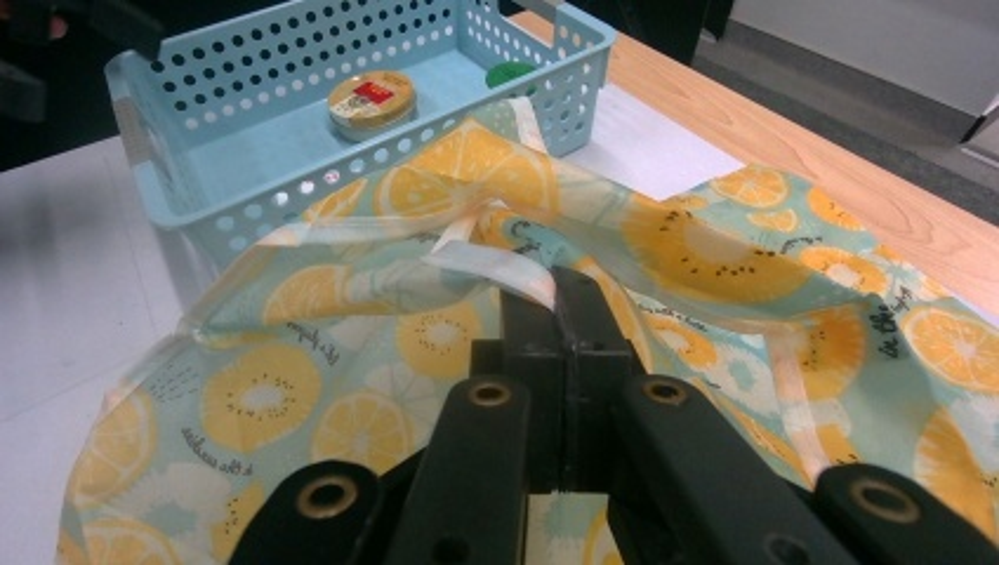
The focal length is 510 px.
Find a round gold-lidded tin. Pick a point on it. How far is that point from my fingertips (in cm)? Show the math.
Where the fingertips would meet: at (539, 311), depth ≈ 11.2 cm
Round gold-lidded tin: at (373, 100), depth ≈ 39.8 cm
Forward = object depth − fingertip depth = 39.8 − 11.2 = 28.6 cm
Right of the fingertips ≈ -10.6 cm
Down from the fingertips ≈ -14.8 cm
Distance = √(forward² + right² + down²) = √(28.6² + (-10.6)² + (-14.8)²) = 33.9 cm
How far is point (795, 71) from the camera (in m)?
1.56
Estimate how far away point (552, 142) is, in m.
0.37
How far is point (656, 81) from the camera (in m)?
0.48
